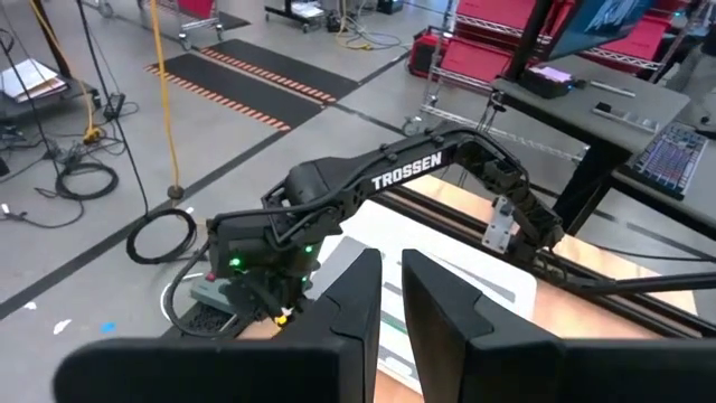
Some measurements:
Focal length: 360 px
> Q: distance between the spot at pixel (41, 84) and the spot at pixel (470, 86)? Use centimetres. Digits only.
271
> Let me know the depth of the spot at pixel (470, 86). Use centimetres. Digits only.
244
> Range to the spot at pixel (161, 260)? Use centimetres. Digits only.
157
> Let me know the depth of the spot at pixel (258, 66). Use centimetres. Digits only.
323
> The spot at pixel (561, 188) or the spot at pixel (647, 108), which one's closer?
spot at pixel (647, 108)
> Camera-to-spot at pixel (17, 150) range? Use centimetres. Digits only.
205
